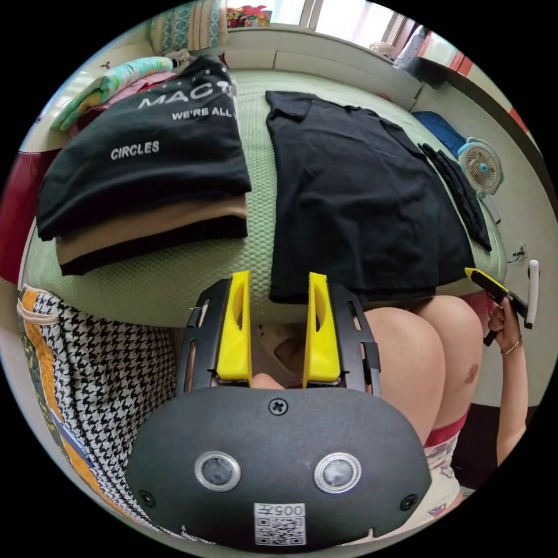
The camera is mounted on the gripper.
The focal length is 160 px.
Depth reading at point 178,224? Estimated at 16.6 centimeters.
Give the depth of point 227,253 relative to the camera. Looks like 22.1 centimeters.
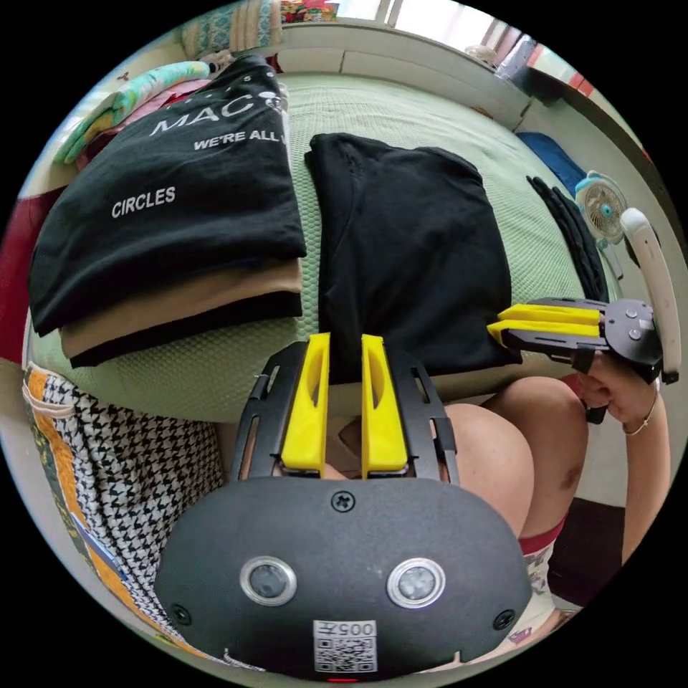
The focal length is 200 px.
Depth reading at point 393,249? Estimated at 22.3 centimeters.
Give the depth of point 330,214 relative to the camera. Looks like 20.9 centimeters.
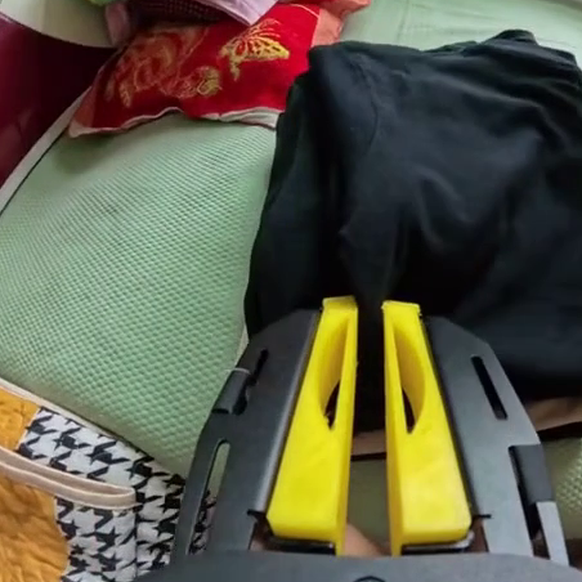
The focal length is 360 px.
Depth reading at point 569,265? Estimated at 27.1 centimeters.
Give the depth of point 550,267 relative to the camera. Looks like 27.0 centimeters.
